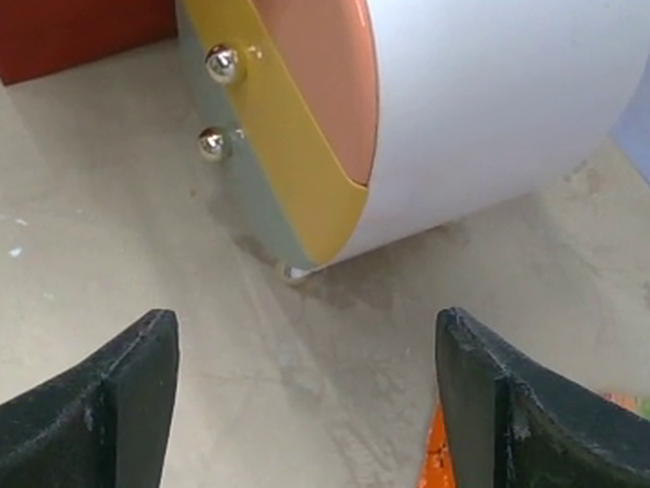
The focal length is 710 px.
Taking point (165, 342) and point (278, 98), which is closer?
point (165, 342)

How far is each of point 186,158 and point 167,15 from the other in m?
0.103

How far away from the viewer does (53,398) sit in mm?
95

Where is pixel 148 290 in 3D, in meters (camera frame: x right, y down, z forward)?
(-0.113, 0.030, 0.454)

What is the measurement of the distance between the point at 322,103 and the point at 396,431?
0.748 feet

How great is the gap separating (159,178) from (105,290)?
0.298 feet

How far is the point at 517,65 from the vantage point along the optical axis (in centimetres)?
31.8

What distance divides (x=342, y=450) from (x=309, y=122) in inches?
8.36

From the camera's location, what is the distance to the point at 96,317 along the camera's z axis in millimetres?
439

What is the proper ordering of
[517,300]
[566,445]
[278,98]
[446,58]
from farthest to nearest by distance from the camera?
[517,300] → [278,98] → [446,58] → [566,445]

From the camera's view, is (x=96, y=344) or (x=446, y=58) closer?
(x=446, y=58)

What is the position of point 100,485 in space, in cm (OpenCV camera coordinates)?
(-3.0, 3.2, 9.4)

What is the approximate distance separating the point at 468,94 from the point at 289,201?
0.378ft

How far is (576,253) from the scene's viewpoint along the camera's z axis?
54.3 cm

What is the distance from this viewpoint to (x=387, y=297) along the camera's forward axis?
1.608 feet

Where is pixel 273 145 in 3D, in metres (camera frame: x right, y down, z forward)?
(-0.027, -0.052, 0.374)

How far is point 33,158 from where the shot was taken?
1.568 ft

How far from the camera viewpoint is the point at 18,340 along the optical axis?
422 mm

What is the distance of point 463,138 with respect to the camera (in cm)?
32.5

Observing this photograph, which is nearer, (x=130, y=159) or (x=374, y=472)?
(x=374, y=472)

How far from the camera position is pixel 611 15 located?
33.4 centimetres

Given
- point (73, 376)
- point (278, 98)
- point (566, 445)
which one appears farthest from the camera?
point (278, 98)

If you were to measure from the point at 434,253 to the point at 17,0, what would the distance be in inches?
12.69
